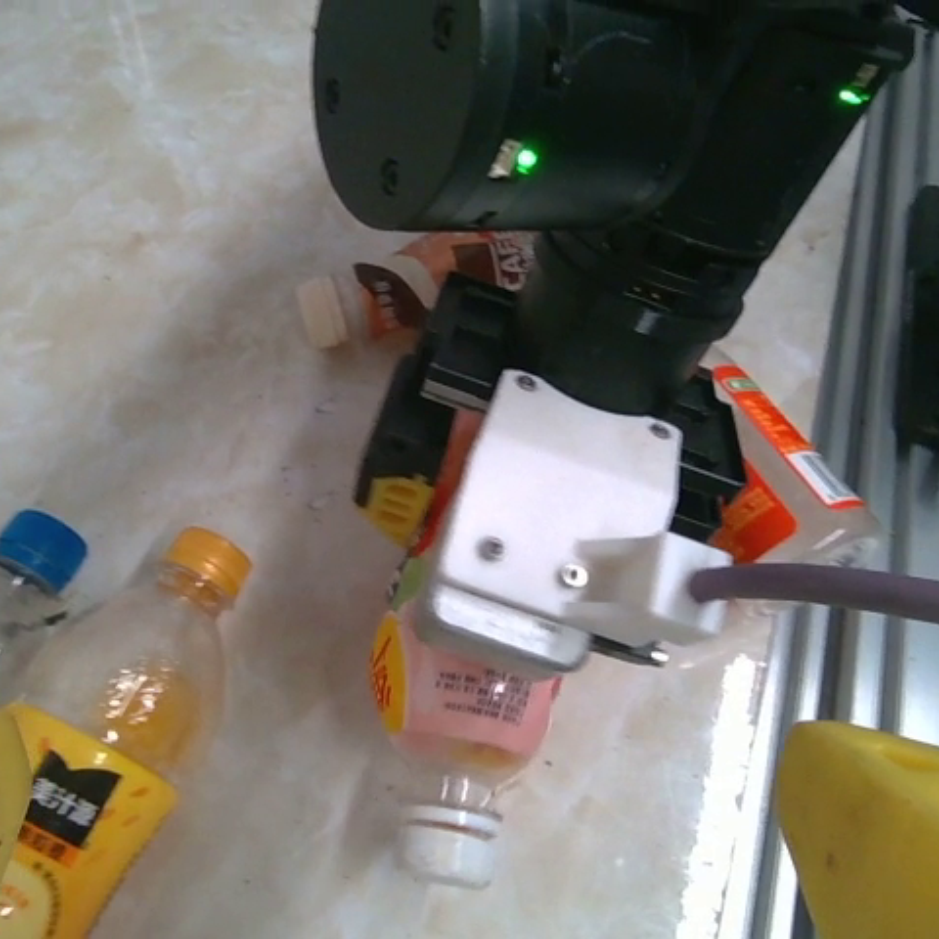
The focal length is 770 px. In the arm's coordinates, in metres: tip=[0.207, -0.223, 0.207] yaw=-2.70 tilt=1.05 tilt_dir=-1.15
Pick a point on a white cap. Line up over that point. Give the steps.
White cap: pixel (454, 840)
Going straight down, the gripper lands at: (370, 905)
Gap right in the picture ≈ 0.024 m
Gap up in the picture ≈ 0.013 m
Picture right, in the arm's axes = (cos(yaw), sin(yaw)) = (cos(-2.70), sin(-2.70)) = (-0.904, -0.427)
Picture up, in the arm's axes = (-sin(yaw), cos(yaw)) = (0.427, -0.904)
Move = gap right × picture right + gap up × picture up = 0.024 × (-0.904, -0.427) + 0.013 × (0.427, -0.904) = (-0.016, -0.022) m
New position = tip + move = (0.207, -0.223) + (-0.016, -0.022) = (0.191, -0.245) m
Length of the move = √((-0.016)² + (-0.022)²) = 0.027 m
Lined up before moving (within 0.02 m)? 0.027 ≥ 0.02, so no
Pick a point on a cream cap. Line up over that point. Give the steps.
Cream cap: pixel (323, 312)
Going straight down, the gripper lands at: (370, 905)
Gap right in the picture ≈ -0.029 m
Gap up in the picture ≈ 0.240 m
Picture right, in the arm's axes = (cos(yaw), sin(yaw)) = (cos(-2.70), sin(-2.70)) = (-0.904, -0.427)
Picture up, in the arm's axes = (-sin(yaw), cos(yaw)) = (0.427, -0.904)
Move = gap right × picture right + gap up × picture up = -0.029 × (-0.904, -0.427) + 0.240 × (0.427, -0.904) = (0.129, -0.205) m
New position = tip + move = (0.207, -0.223) + (0.129, -0.205) = (0.336, -0.428) m
Length of the move = √(0.129² + (-0.205)²) = 0.242 m
Lined up before moving (within 0.02 m)? 0.242 ≥ 0.02, so no
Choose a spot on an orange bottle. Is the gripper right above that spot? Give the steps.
Orange bottle: pixel (137, 715)
Going straight down, the gripper lands at: (370, 905)
Gap right in the picture ≈ -0.073 m
Gap up in the picture ≈ 0.046 m
Picture right, in the arm's axes = (cos(yaw), sin(yaw)) = (cos(-2.70), sin(-2.70)) = (-0.904, -0.427)
Picture up, in the arm's axes = (-sin(yaw), cos(yaw)) = (0.427, -0.904)
Move = gap right × picture right + gap up × picture up = -0.073 × (-0.904, -0.427) + 0.046 × (0.427, -0.904) = (0.086, -0.010) m
New position = tip + move = (0.207, -0.223) + (0.086, -0.010) = (0.293, -0.233) m
Length of the move = √(0.086² + (-0.010)²) = 0.087 m
Lined up (within 0.02 m)? 0.087 ≥ 0.02, so no
